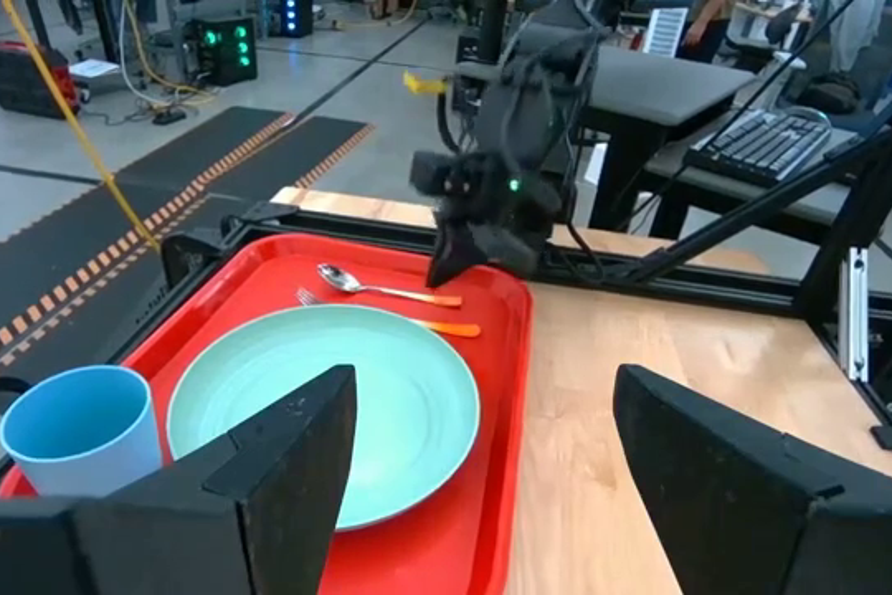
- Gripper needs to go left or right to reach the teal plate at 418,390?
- It's left for the teal plate at 418,390.
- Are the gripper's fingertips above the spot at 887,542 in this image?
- Yes.
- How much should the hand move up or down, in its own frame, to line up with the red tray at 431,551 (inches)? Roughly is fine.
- The gripper's vertical error to the red tray at 431,551, expressed in its own frame, is 9 inches down.
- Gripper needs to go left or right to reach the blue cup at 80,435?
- It's left for the blue cup at 80,435.
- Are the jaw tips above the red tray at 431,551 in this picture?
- Yes.
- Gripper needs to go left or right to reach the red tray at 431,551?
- It's left for the red tray at 431,551.
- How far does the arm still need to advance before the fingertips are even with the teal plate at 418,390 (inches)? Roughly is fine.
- 13 inches more.
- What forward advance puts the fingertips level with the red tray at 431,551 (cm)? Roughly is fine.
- Approx. 19 centimeters.
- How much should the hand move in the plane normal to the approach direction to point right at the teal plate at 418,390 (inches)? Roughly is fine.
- The gripper should go 1 inch left and 7 inches down.
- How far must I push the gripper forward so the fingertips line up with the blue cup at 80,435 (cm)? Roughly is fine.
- Looks like 20 centimeters.
